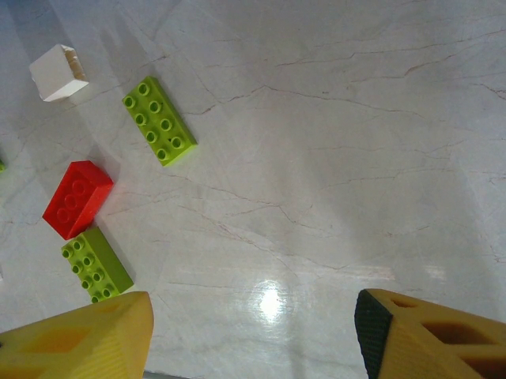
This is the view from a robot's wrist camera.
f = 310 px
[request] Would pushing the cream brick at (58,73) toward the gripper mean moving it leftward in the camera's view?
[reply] no
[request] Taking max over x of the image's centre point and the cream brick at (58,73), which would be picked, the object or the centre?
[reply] the centre
